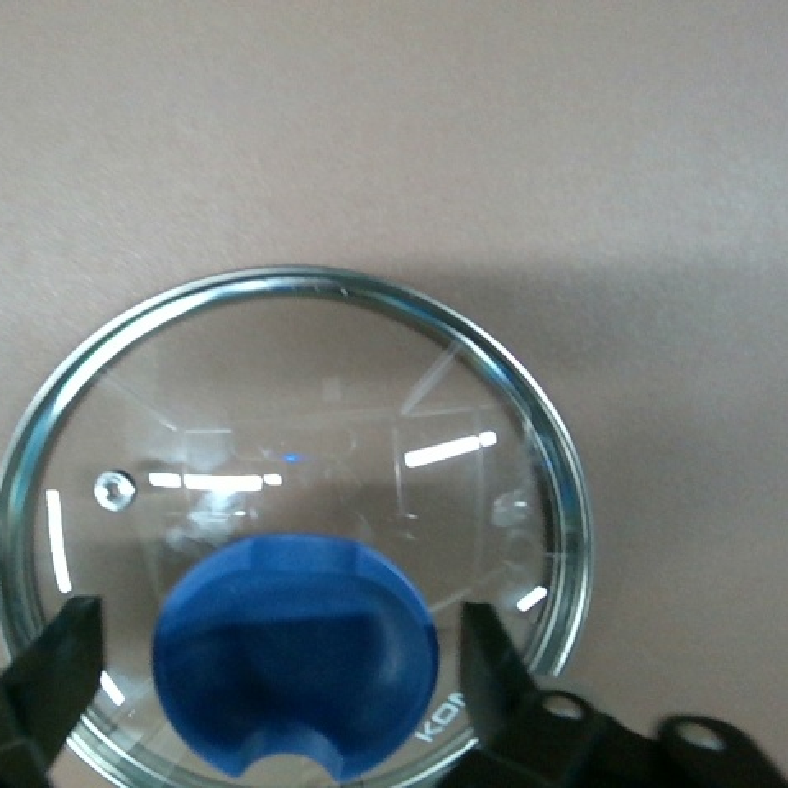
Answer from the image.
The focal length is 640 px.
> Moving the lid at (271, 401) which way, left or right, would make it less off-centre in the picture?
right
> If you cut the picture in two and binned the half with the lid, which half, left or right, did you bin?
left
